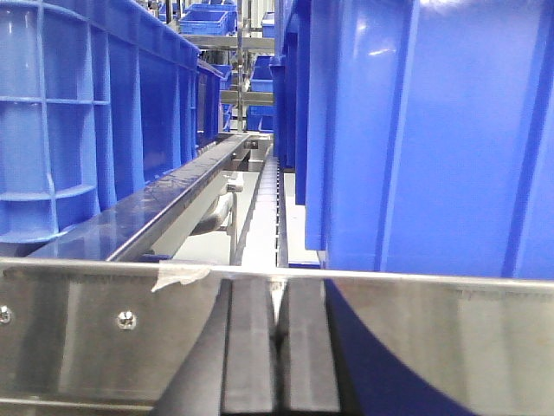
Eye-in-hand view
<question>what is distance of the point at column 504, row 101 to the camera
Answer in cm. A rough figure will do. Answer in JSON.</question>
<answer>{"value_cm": 19}</answer>
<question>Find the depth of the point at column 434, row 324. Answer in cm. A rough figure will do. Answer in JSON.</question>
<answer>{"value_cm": 21}</answer>
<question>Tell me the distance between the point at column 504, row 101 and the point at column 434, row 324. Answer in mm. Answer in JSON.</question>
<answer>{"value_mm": 110}</answer>
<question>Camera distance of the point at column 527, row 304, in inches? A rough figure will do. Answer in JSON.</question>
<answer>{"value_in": 8}</answer>
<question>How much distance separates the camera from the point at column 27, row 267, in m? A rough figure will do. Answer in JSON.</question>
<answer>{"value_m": 0.20}</answer>
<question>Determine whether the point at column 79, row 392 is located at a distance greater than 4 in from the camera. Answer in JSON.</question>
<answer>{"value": true}</answer>
